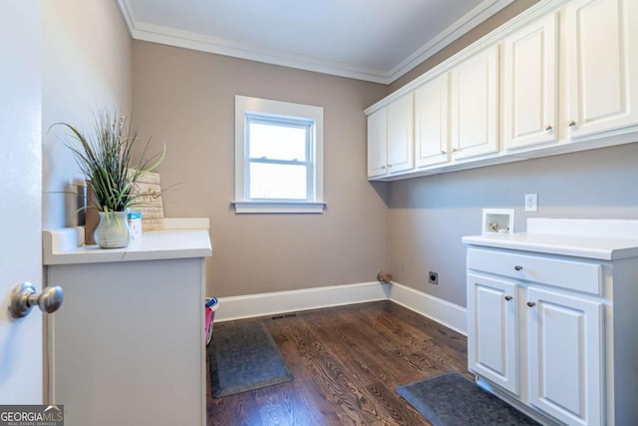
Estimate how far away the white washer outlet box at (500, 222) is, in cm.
217.2
